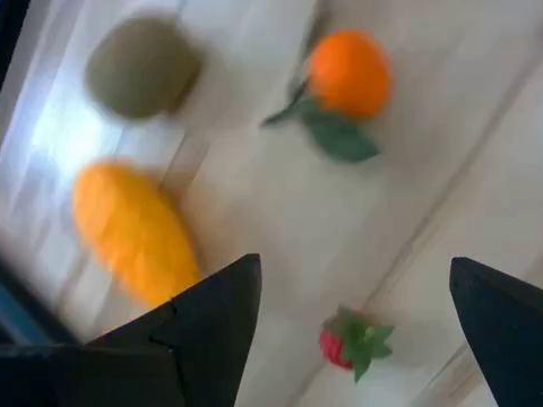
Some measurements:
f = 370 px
How far is the small orange fruit at pixel x=348, y=63 beyond where the jaws currently end, along the gripper axis? -> 9.4 cm
In the direction the fingers point, how far is the red strawberry at pixel x=354, y=338 ahead of the jaws? -> 6.9 cm
Are you pointing at the red strawberry at pixel x=354, y=338 closely enough that the miss is under 5 cm? (Y/N) -> N
Tell me whether the small orange fruit at pixel x=348, y=63 is above or below the gripper axis in the wrist view, and how far. -> up by 6.0 cm
